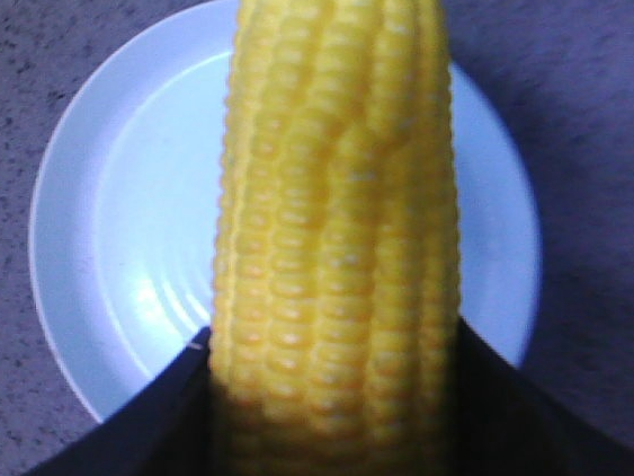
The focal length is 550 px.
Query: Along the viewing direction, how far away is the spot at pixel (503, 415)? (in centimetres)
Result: I'd say 8.4 centimetres.
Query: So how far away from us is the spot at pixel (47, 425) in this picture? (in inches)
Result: Maybe 9.0 inches.
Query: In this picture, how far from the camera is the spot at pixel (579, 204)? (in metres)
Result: Close to 0.203 metres.
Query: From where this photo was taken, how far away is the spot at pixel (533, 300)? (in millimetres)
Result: Somewhere near 185 millimetres.
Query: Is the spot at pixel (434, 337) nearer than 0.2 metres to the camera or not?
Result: yep
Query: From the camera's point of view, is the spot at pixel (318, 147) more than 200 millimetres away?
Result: nope
